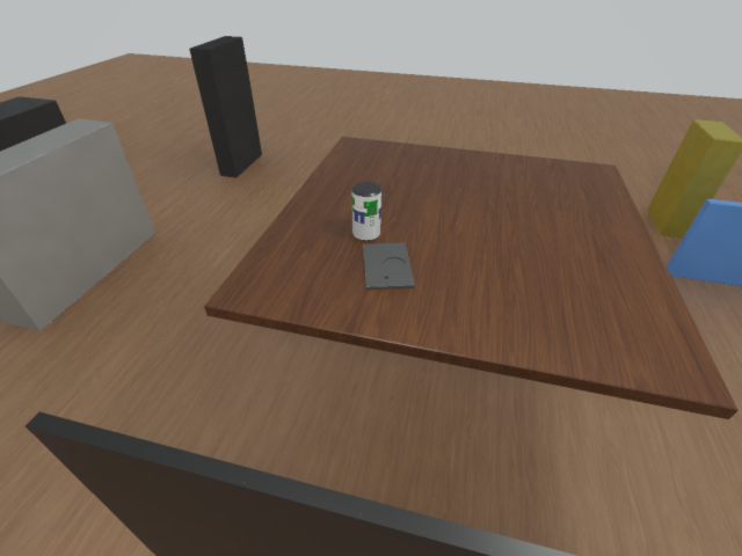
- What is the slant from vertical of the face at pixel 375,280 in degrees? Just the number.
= 88
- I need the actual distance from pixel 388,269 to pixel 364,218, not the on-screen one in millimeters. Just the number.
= 134
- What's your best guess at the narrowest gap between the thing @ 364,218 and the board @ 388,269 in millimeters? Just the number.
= 19
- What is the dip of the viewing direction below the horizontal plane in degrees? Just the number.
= 40
